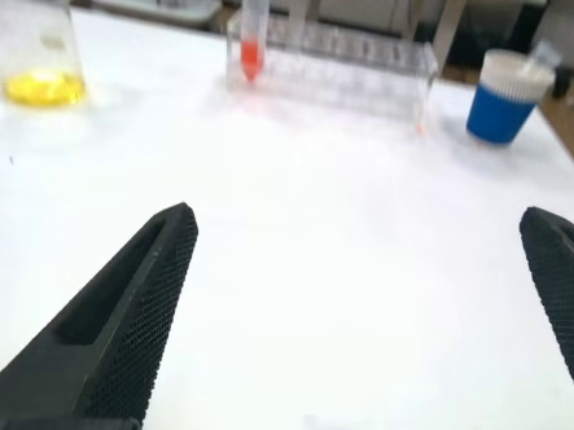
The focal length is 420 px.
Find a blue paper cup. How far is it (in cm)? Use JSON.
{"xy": [513, 86], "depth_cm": 44.6}
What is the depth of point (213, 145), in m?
0.414
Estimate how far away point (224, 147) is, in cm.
41.6
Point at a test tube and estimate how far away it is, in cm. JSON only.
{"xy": [254, 34], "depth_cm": 46.4}
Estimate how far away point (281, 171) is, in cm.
40.0
